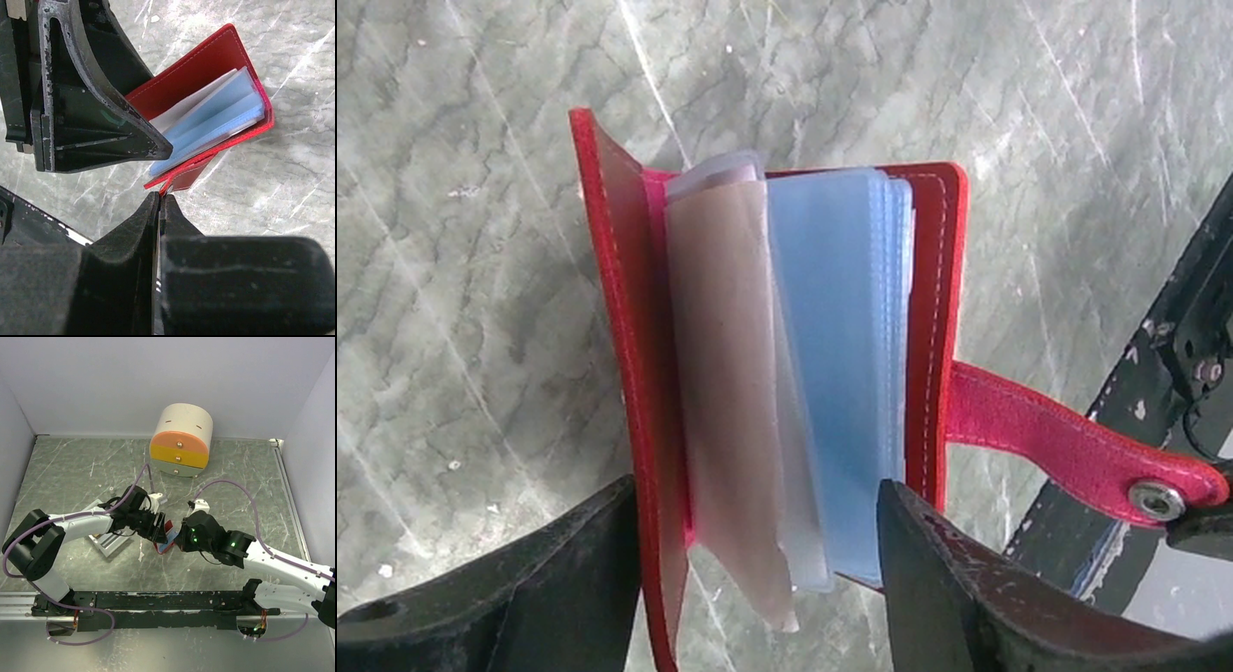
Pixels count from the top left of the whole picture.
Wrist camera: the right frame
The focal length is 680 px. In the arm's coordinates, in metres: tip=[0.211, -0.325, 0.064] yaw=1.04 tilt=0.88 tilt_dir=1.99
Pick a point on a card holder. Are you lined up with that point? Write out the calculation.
Card holder: pixel (760, 305)
Going straight down, the gripper lands at: (794, 496)
Gap right in the image: about -0.008 m
Gap up in the image: about 0.042 m
Image right, in the arm's axes = (cos(yaw), sin(yaw)) = (cos(1.04), sin(1.04)) = (0.506, 0.862)
Image up, in the arm's axes = (-sin(yaw), cos(yaw)) = (-0.862, 0.506)
Move = gap right * image right + gap up * image up = -0.008 * (0.506, 0.862) + 0.042 * (-0.862, 0.506) = (-0.040, 0.014) m
Goal = tip + move = (0.211, -0.325) + (-0.040, 0.014) = (0.171, -0.311) m
Distance to move = sqrt((-0.040)^2 + 0.014^2) = 0.042 m
Lined up (within 0.02 m)? 0.042 >= 0.02, so no
